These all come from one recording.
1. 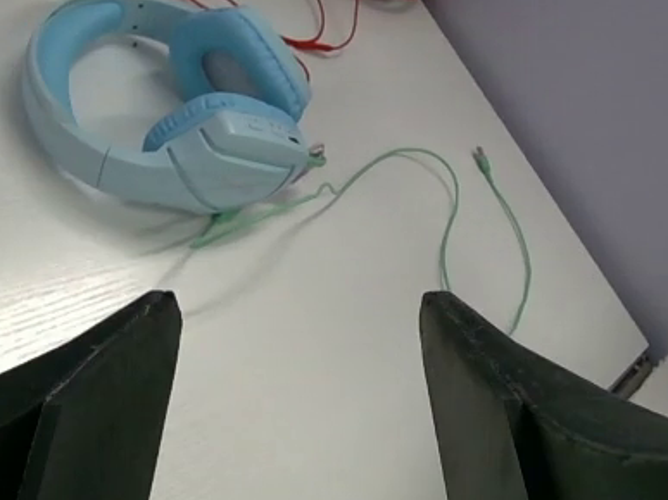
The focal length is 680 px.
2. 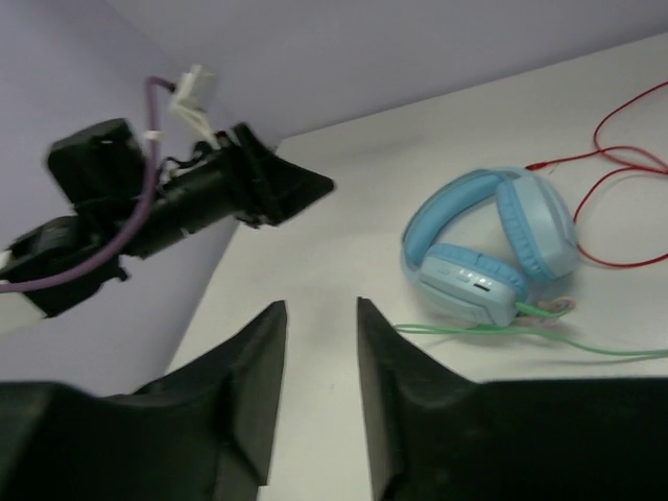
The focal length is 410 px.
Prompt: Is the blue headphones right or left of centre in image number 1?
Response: Left.

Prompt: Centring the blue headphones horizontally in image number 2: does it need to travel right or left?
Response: Left.

